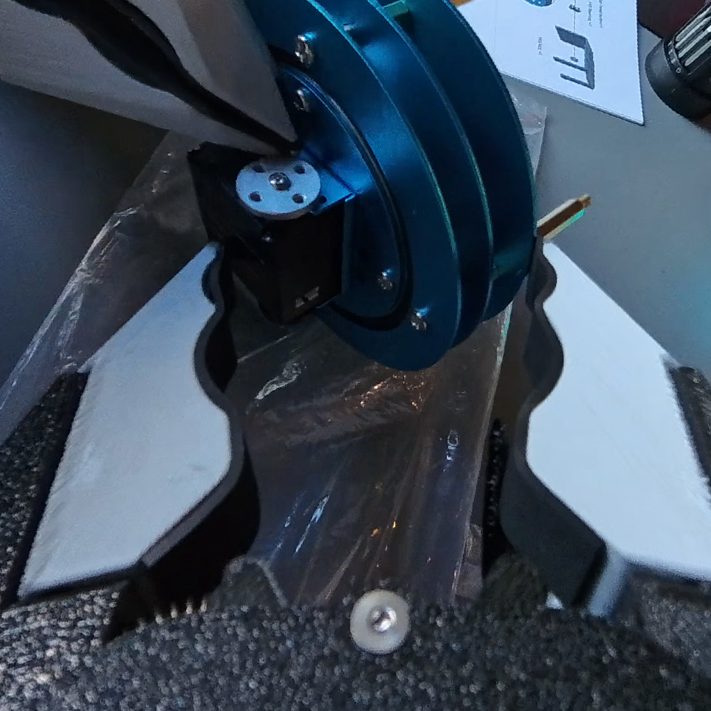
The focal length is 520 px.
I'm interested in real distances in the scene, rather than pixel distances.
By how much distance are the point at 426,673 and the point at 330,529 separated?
14.3 centimetres

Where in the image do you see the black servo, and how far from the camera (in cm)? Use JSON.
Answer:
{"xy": [286, 249], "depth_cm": 12.4}

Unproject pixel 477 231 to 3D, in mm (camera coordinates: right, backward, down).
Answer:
(28, -113, -29)

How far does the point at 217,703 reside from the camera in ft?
0.168

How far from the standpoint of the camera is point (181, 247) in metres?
0.199

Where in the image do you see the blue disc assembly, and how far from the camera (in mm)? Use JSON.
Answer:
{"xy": [410, 158], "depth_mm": 103}

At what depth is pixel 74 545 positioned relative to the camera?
0.223 feet

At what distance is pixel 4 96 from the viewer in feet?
0.636

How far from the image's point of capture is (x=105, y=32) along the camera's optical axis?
0.106m

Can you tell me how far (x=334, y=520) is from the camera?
7.56 inches

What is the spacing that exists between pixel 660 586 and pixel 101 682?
0.192 ft

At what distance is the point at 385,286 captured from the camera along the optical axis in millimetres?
138

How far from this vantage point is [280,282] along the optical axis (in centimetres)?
13.4

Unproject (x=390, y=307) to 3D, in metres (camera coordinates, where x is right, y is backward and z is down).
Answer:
(0.010, -0.145, -0.015)

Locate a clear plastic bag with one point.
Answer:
(372, 462)
